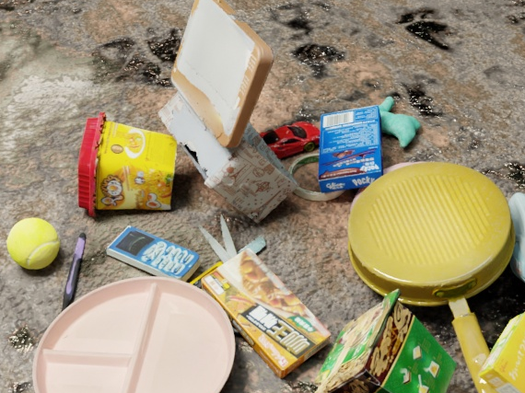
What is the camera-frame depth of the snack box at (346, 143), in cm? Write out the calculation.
Opposite edges: (351, 109), (351, 189)
True span across the line of sight ~ 11.1 cm
Span in pixels = 189 - 109 = 80 px
Focal length ~ 850 px
Depth = focal length * true span / span in pixels = 850 * 11.1 / 80 = 117.9 cm
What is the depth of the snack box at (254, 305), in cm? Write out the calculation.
Opposite edges: (221, 262), (305, 360)
True span across the line of sight ~ 15.2 cm
Span in pixels = sqrt((305 - 221)**2 + (360 - 262)**2) = 129 px
Depth = focal length * true span / span in pixels = 850 * 15.2 / 129 = 100.2 cm
